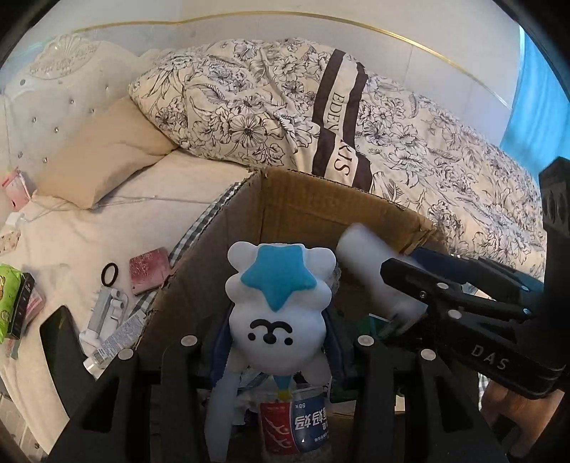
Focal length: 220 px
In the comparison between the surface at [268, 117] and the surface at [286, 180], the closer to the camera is the surface at [286, 180].
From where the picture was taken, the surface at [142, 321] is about 22 centimeters away.
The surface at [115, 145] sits 40 centimeters from the camera.
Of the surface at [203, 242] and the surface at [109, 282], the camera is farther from the surface at [109, 282].
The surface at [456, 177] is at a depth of 44 centimeters.
